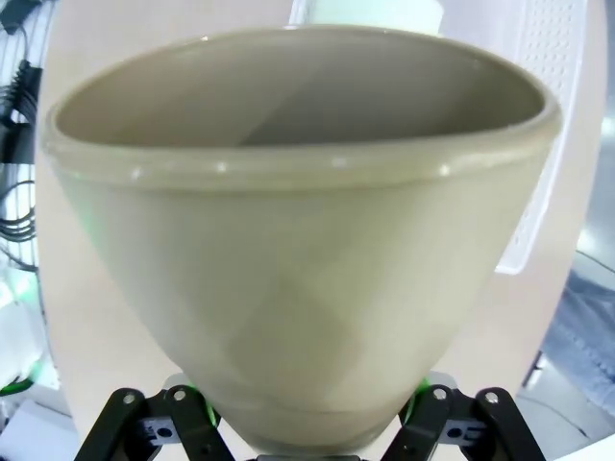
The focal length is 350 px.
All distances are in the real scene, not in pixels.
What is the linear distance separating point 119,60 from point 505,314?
1.516 feet

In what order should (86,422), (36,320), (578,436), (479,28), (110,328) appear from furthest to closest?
(578,436), (36,320), (86,422), (110,328), (479,28)

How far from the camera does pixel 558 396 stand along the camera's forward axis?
147.6cm

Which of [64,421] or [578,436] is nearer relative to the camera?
[64,421]

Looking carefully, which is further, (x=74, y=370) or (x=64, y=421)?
(x=64, y=421)

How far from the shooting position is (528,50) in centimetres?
25.6

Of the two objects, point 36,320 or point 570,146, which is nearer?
point 570,146

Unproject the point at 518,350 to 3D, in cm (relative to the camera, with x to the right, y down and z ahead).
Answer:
(26.2, 13.4, 36.5)

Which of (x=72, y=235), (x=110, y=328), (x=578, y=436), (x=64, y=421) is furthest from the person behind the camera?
(x=578, y=436)

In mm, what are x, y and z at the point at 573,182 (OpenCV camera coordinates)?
(292, -65, 302)

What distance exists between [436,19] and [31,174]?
543mm

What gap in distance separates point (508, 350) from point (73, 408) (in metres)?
0.558

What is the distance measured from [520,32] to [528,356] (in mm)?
382

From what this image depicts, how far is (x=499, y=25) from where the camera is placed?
0.248 metres

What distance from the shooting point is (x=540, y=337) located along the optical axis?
36.4cm

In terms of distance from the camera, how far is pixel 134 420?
0.083 meters

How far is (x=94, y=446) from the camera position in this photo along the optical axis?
6.8 cm

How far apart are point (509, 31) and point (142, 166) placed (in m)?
0.355

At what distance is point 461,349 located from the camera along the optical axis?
1.159 feet

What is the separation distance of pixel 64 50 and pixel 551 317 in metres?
0.603

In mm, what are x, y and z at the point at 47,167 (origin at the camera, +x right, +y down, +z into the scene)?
(-244, -70, 256)

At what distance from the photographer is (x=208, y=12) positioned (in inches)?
9.17

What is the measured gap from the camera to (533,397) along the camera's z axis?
1.459 metres
